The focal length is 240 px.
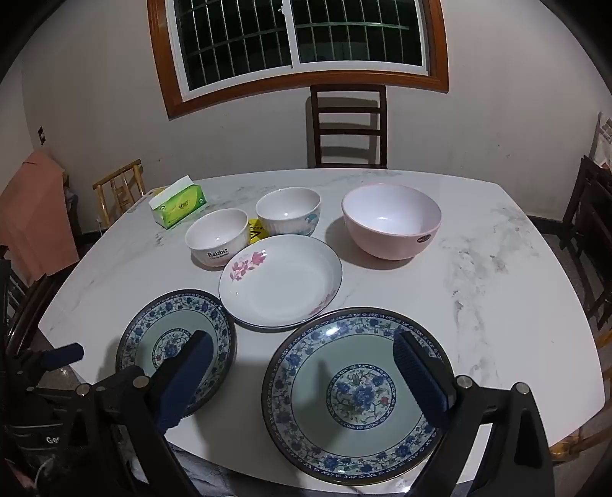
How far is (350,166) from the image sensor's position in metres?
1.085

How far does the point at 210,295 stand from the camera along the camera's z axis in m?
0.311

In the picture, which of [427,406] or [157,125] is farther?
[157,125]

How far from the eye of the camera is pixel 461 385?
0.208ft

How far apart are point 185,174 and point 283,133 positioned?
68.6 centimetres

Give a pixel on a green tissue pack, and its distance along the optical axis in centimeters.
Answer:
[178, 207], 51.7 centimeters

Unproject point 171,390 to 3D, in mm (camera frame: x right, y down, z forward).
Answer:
(-48, 47, 68)

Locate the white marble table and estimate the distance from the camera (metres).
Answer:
(496, 286), 0.277 metres

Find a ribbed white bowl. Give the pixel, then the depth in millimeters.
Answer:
(288,210), 448 millimeters

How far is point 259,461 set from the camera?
0.171 m

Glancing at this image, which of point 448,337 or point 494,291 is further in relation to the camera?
point 494,291

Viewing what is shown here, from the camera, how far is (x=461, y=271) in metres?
0.312

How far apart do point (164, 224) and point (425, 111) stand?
123.5 cm

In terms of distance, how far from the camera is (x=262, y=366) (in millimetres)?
253

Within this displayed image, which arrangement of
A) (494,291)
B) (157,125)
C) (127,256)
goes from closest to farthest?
(494,291)
(127,256)
(157,125)

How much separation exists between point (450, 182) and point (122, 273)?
0.868 m

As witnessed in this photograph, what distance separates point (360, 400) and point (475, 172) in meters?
1.435

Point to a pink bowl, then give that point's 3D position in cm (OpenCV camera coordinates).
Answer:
[391,220], at (15.8, -7.8, 38.8)

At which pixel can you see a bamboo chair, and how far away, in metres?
(118, 188), 1.182 metres

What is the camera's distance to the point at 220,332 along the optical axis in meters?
0.277

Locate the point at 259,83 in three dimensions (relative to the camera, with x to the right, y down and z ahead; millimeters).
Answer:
(-213, -901, 902)

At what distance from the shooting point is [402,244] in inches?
10.83

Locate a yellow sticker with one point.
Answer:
(256, 231)
